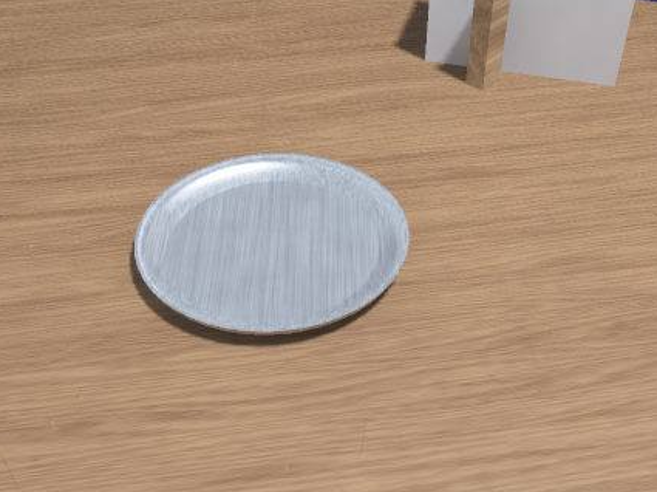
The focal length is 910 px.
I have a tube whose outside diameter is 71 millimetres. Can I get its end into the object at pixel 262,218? yes
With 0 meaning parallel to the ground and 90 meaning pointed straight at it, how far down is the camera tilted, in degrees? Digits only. 41
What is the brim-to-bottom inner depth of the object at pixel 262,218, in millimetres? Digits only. 9
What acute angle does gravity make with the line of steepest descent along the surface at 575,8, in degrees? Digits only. 0
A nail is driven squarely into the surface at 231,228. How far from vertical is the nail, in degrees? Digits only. 0
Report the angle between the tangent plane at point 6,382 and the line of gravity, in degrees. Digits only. 90
